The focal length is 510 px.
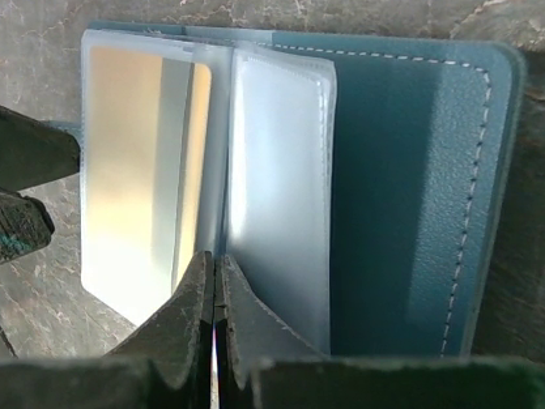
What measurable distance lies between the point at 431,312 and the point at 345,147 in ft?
0.12

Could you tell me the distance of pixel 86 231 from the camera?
0.601 feet

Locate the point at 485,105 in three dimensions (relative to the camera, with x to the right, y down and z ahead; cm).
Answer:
(3.6, -1.7, 9.2)

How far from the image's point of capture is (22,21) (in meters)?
0.24

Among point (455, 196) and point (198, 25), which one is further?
point (198, 25)

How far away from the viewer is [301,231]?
11.4 centimetres

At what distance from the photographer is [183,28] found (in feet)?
0.50

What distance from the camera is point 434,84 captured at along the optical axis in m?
0.10

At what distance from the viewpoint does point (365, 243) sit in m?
0.11

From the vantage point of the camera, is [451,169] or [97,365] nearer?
[97,365]

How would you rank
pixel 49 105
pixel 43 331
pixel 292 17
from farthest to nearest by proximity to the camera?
pixel 43 331 → pixel 49 105 → pixel 292 17

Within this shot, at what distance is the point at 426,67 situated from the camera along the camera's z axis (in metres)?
0.10

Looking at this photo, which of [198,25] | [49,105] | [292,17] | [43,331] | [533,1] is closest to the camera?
[533,1]

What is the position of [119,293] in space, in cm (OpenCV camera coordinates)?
(-5.4, 3.1, 17.7)

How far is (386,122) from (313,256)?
3.2 centimetres

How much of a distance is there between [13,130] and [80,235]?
0.07 m

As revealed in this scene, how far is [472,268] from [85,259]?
140 millimetres

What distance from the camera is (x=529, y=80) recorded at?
9.2 centimetres

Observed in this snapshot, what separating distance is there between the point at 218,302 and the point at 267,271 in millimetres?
25

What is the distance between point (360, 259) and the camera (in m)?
0.11

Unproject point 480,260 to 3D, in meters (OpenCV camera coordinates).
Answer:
(0.037, 0.010, 0.097)

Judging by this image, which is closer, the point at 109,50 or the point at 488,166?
the point at 488,166
